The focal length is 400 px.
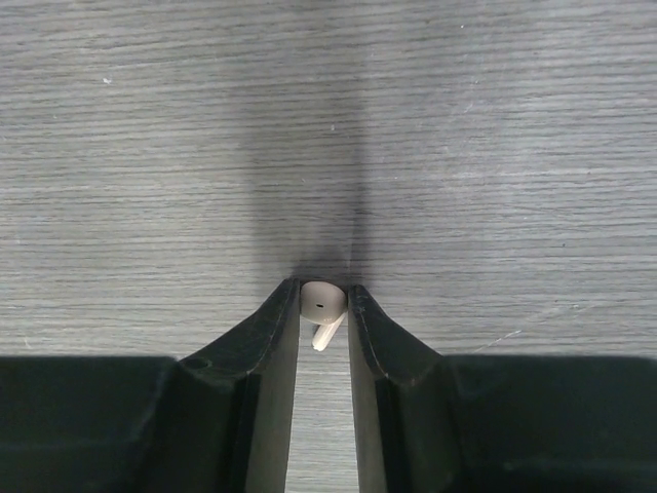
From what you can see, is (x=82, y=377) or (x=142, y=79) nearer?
(x=82, y=377)

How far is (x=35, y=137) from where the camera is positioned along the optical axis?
0.428ft

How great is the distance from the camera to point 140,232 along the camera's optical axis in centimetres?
14.4

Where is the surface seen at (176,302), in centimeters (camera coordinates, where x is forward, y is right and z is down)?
(15.8, -6.1, 2.2)

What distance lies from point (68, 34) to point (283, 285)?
9.9 cm

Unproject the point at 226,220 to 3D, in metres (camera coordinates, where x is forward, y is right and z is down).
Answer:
(0.140, -0.036, -0.009)

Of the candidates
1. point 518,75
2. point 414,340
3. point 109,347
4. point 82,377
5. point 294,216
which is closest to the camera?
point 82,377

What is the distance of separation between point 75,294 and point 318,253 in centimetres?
10.0

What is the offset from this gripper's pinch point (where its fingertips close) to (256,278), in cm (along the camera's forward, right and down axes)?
(0.1, -2.5, -0.6)

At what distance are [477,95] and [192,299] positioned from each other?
0.404 feet

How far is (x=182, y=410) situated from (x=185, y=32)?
11.1 centimetres

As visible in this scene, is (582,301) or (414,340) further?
(582,301)

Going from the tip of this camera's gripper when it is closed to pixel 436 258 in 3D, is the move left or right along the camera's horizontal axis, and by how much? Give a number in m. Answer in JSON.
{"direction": "right", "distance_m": 0.040}

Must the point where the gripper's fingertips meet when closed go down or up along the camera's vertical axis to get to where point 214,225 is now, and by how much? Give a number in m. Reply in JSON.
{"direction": "up", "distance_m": 0.025}

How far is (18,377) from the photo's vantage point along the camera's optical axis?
0.107ft

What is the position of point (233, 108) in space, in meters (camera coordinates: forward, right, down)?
(0.122, -0.029, -0.042)

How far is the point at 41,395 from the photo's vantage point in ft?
0.10

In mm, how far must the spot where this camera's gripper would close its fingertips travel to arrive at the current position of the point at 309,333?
21

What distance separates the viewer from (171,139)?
128 millimetres

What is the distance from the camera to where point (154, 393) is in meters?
0.03

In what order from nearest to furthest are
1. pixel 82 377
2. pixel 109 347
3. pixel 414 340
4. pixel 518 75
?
1. pixel 82 377
2. pixel 414 340
3. pixel 518 75
4. pixel 109 347

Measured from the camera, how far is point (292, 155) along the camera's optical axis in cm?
12.8

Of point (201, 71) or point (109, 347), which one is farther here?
point (109, 347)

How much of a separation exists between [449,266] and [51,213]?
0.14 m

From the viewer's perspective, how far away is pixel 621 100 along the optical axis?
0.11 m

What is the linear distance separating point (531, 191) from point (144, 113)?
125mm

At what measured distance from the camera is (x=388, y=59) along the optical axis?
11.3 cm
